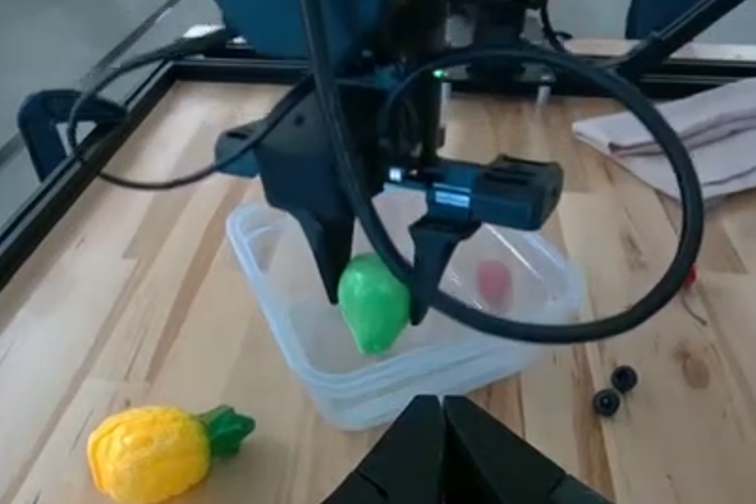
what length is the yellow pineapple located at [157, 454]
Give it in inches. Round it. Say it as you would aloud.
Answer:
Three inches
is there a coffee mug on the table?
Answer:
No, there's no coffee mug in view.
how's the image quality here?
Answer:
A bit soft, with fairly even lighting
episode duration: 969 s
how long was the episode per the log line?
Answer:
The episode lasted 969 s.
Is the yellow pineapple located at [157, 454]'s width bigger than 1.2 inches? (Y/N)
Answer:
Y
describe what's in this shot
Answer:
A black robot gripper holds a green pear-shaped toy over a clear plastic container on a wooden table, with a toy pineapple, two small dark round items and a folded cloth nearby.
